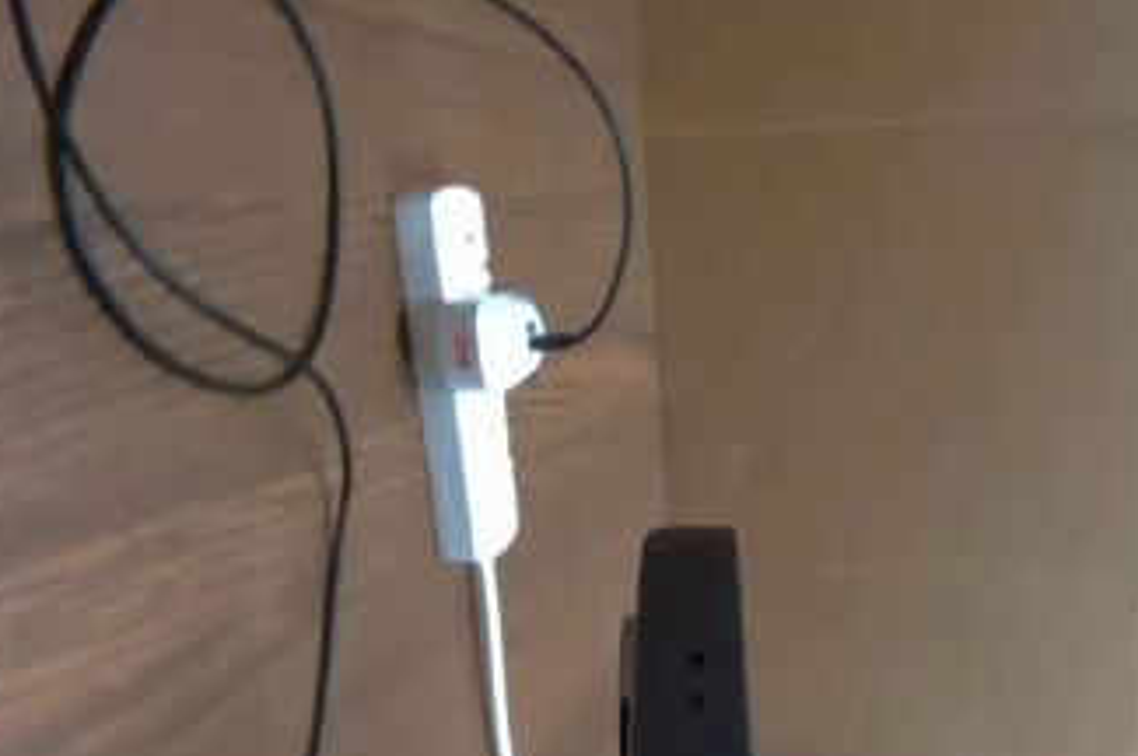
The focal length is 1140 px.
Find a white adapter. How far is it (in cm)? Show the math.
Position in the image: (474, 327)
Opposite edges: (456, 185), (503, 550)
Span in pixels = sqrt((503 - 456)^2 + (550 - 185)^2) = 368 px
Physical span ≈ 20.8 cm
Depth = focal length * physical span / span in pixels = 1140 * 20.8 / 368 = 64.4 cm
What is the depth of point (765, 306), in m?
0.978
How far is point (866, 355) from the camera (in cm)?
96.6
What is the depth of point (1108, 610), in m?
0.975
